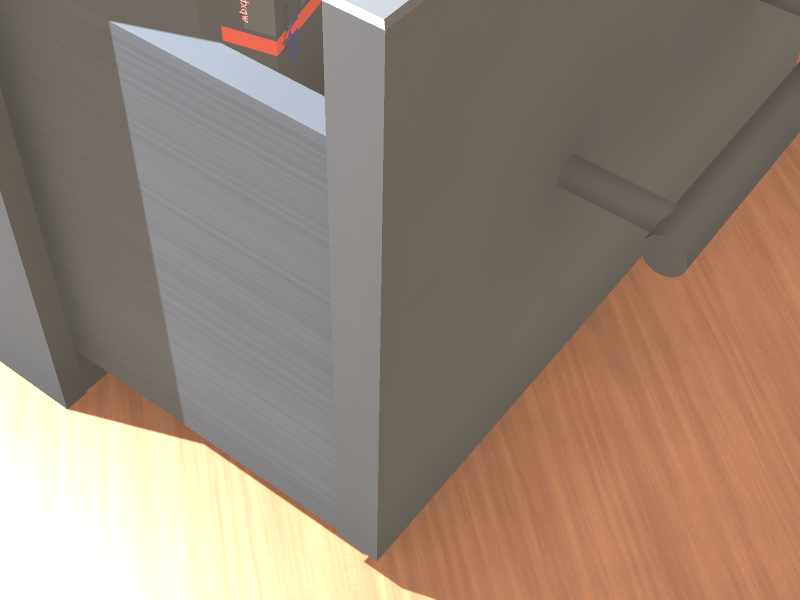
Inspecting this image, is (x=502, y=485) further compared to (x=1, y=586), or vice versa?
(x=502, y=485)

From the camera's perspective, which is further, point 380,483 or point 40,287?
point 40,287

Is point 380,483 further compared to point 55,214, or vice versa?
point 55,214

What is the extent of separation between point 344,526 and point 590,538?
0.06 meters

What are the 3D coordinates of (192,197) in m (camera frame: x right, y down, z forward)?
(-0.042, -0.021, 0.248)

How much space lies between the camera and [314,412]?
10.72 inches

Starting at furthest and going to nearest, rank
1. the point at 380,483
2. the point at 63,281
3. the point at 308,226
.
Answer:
the point at 63,281, the point at 380,483, the point at 308,226

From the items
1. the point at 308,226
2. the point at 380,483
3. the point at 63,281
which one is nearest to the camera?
the point at 308,226

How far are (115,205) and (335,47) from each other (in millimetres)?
100

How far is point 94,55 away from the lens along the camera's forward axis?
0.24 metres

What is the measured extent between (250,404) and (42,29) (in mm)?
98

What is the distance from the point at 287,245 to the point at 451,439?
0.274ft

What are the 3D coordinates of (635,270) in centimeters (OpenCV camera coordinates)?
(7.2, -0.9, 37.4)

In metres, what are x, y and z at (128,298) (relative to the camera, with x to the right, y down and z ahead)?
(-0.066, 0.000, 0.297)

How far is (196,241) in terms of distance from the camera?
0.846 feet

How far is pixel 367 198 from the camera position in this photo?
207 mm

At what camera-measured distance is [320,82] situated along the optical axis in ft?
1.31

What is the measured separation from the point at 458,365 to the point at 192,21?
0.702ft

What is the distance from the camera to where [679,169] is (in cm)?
35.3

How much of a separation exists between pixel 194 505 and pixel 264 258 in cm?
9.7

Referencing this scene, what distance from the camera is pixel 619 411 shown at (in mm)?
338

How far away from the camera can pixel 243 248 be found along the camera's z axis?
9.74 inches

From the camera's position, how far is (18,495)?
316mm
